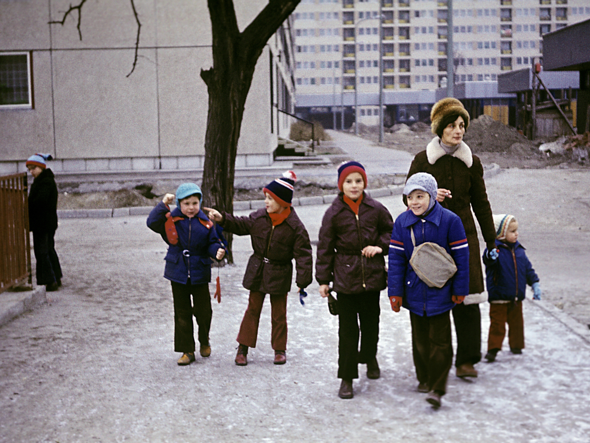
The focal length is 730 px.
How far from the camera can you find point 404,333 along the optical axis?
6.52 meters

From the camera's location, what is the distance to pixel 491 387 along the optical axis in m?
5.04

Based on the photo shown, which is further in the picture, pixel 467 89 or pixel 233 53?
pixel 467 89

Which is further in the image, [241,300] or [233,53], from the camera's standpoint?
[233,53]

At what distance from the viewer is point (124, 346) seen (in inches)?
246

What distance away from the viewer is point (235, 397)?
4.95 metres

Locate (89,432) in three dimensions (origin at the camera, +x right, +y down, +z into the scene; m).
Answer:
(-1.23, 1.26, 4.36)

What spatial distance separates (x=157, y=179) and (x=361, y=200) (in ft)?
46.5

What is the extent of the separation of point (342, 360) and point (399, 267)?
76 centimetres

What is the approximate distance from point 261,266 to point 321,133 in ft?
130

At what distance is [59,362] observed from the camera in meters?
5.80

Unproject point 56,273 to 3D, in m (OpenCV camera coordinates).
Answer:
(-2.85, 0.62, 8.75)

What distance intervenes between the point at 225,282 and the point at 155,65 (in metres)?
11.3

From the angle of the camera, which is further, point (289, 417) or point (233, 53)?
point (233, 53)

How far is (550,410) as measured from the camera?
4.60 meters

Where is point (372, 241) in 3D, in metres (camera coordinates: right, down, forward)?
(0.53, 0.14, 5.01)

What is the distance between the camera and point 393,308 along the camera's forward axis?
467 centimetres

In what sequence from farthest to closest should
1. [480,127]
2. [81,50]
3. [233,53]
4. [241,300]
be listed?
[480,127]
[81,50]
[233,53]
[241,300]

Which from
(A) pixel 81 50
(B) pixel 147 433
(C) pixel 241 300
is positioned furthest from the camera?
(A) pixel 81 50

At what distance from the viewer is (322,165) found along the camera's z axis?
2471 cm

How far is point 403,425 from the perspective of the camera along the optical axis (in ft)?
14.4

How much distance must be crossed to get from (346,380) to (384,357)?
986mm

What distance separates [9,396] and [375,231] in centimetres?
276
